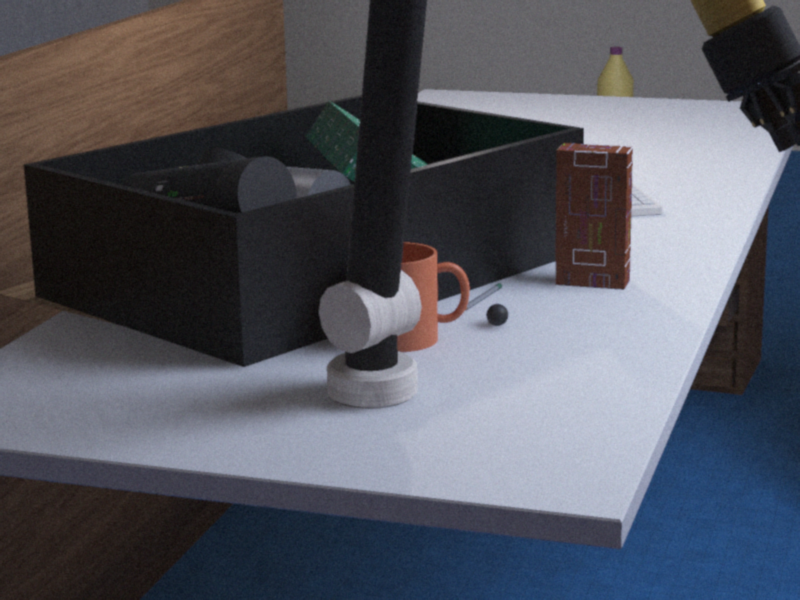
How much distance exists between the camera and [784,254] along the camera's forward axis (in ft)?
16.631

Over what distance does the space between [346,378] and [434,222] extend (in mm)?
367

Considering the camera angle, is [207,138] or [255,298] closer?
[255,298]

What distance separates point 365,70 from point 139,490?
45.7 cm

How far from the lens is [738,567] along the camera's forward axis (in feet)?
10.138

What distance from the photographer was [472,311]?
6.547ft

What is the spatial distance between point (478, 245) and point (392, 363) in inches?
15.65

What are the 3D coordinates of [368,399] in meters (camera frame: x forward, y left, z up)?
(1.688, 0.032, -0.101)

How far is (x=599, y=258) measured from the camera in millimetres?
2063

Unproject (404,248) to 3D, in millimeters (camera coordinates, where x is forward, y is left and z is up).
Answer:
(1909, -5, 59)

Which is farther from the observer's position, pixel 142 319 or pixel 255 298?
pixel 142 319

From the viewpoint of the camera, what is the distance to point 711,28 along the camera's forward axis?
1.322 meters

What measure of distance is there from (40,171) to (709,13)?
3.203 feet

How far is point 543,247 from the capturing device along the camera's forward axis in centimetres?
216.4

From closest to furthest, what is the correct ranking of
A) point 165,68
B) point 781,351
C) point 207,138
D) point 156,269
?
point 156,269 → point 207,138 → point 165,68 → point 781,351

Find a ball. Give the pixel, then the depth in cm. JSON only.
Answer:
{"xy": [497, 314], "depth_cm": 192.6}

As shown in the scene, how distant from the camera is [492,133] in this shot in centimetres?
227.6

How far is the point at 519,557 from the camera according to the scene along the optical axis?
3147 mm
